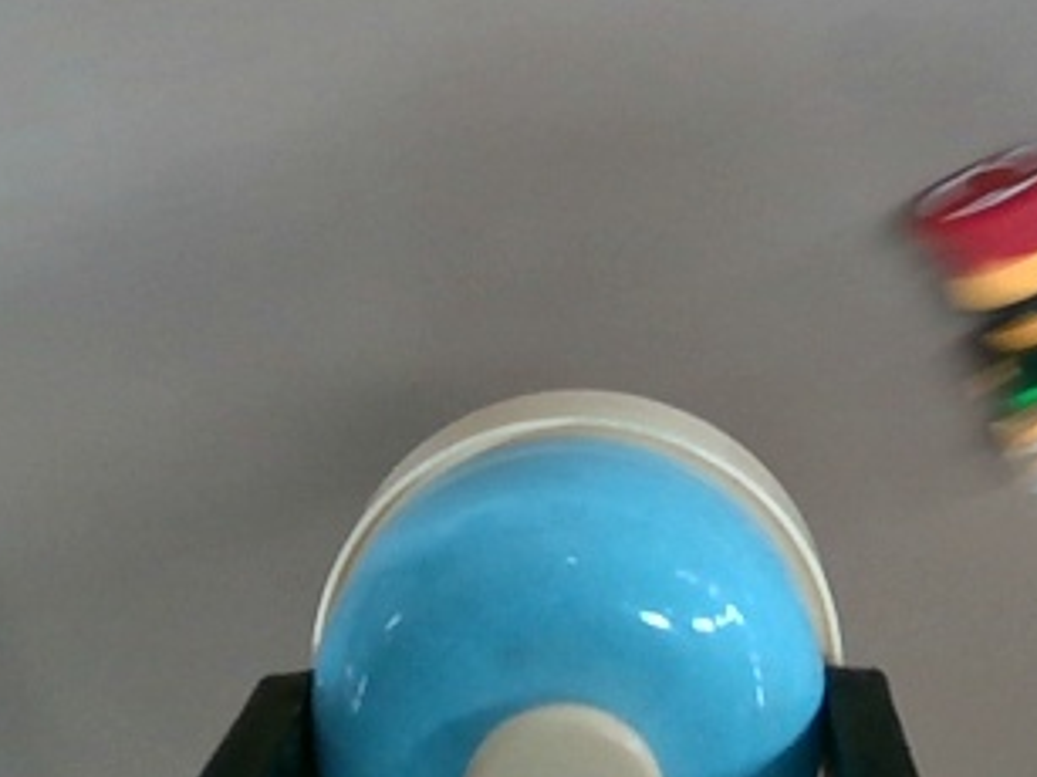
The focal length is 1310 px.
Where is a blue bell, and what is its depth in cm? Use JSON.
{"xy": [572, 684], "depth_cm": 13.0}
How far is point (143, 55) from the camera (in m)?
0.32
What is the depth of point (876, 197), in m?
0.32
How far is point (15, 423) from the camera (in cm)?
34.6
